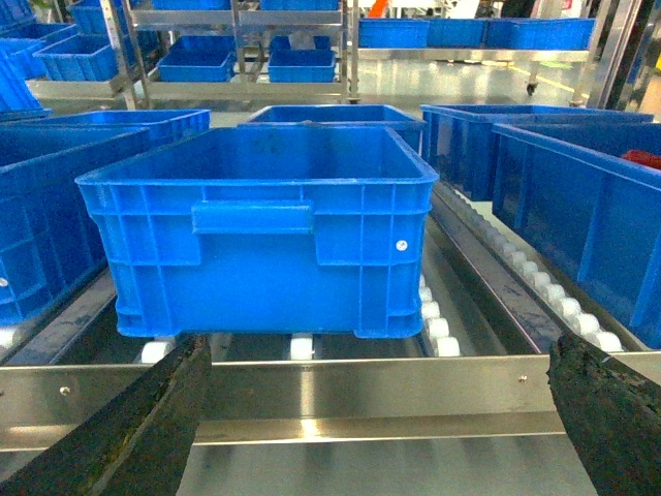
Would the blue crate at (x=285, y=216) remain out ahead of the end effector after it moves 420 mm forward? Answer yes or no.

no

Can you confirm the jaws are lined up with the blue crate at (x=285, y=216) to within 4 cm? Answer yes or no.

no

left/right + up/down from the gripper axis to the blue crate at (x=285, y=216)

left 57 mm; down 75 mm

